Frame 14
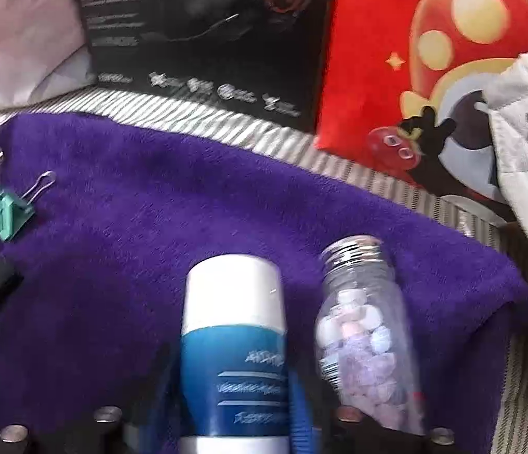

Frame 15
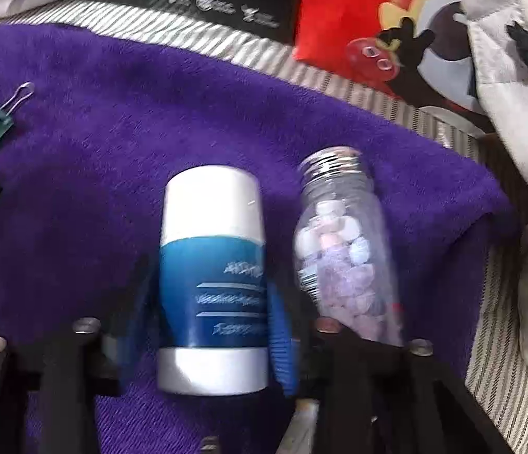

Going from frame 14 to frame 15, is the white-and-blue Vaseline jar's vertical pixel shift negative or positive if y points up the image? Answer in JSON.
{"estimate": "positive"}
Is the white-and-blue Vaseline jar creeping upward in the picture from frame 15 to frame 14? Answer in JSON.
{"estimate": "no"}
